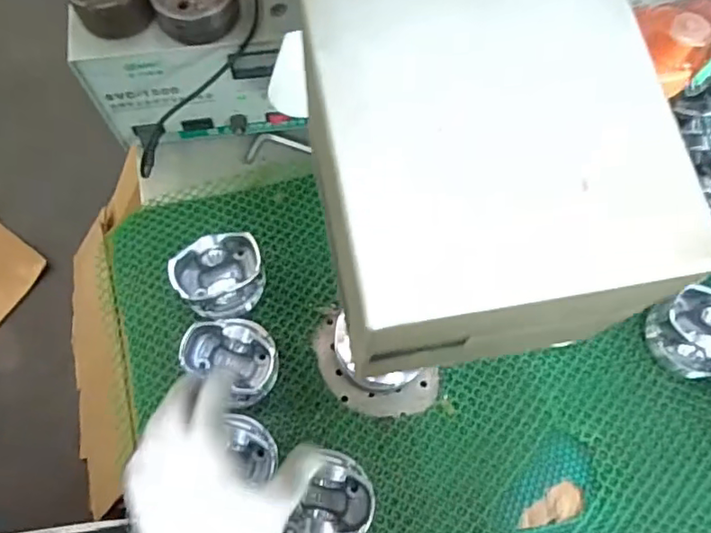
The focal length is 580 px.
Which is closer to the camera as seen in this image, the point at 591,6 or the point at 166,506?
the point at 591,6

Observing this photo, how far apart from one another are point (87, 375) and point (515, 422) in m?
1.040

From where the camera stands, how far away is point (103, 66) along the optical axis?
523 mm

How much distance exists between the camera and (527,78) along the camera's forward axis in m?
0.185

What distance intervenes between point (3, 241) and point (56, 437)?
1.610 ft

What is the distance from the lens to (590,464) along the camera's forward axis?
525 mm

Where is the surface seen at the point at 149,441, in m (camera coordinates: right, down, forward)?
(-0.138, 0.118, 0.375)

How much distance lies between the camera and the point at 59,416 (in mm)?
1314

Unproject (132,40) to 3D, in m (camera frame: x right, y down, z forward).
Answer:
(-0.194, -0.194, 0.508)

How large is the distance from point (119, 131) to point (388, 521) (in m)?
0.467

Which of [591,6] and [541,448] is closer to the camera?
[591,6]

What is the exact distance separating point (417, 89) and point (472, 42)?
0.023 metres

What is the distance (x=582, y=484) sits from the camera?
0.519m

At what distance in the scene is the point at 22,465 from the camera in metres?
1.256

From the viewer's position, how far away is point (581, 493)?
517mm

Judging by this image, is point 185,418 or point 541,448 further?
point 541,448

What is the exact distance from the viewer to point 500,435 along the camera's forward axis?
1.708ft

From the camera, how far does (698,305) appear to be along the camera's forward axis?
1.804 feet

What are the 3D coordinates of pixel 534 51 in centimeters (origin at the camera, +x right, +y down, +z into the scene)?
(5.3, -6.4, 18.6)

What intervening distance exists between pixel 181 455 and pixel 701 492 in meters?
0.455

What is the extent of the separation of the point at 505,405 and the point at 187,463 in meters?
0.295

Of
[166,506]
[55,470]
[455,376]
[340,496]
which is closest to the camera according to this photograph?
[166,506]

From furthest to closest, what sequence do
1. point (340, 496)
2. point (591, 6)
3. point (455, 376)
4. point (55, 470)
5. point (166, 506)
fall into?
1. point (55, 470)
2. point (455, 376)
3. point (340, 496)
4. point (166, 506)
5. point (591, 6)
